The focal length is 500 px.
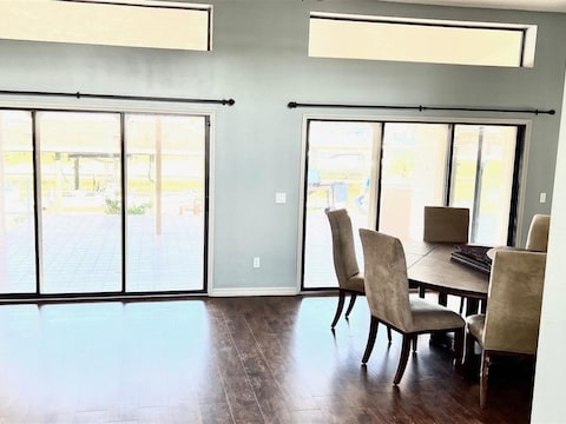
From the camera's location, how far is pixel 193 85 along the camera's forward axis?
5.02 m

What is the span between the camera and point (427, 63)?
5.56 metres

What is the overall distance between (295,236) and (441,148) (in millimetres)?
1964

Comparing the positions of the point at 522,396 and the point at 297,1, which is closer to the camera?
the point at 522,396

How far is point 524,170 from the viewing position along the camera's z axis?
5.93 m

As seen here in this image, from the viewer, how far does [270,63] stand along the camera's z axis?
5173mm

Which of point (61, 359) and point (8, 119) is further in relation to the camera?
point (8, 119)

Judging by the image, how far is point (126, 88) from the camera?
4.87 m

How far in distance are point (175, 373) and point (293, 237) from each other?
233cm

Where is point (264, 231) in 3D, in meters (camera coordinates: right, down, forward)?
(-0.20, 0.21, 5.40)

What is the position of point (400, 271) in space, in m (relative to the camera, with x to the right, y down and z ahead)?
(0.76, 0.39, 3.35)

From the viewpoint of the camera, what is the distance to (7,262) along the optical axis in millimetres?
4963

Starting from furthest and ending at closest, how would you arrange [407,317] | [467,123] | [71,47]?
[467,123], [71,47], [407,317]

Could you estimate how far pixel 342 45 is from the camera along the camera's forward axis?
5475 millimetres

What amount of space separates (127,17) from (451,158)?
150 inches

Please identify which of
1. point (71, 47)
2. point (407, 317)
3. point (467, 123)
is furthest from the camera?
point (467, 123)

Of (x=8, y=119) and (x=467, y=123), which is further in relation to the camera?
(x=467, y=123)

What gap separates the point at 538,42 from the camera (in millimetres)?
5731

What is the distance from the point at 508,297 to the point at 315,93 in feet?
9.95

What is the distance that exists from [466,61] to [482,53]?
0.22 metres

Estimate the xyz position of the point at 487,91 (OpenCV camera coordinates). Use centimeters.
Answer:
(225, -133, 570)

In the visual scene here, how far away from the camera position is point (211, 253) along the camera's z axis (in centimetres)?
529

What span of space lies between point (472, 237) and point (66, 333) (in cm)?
459
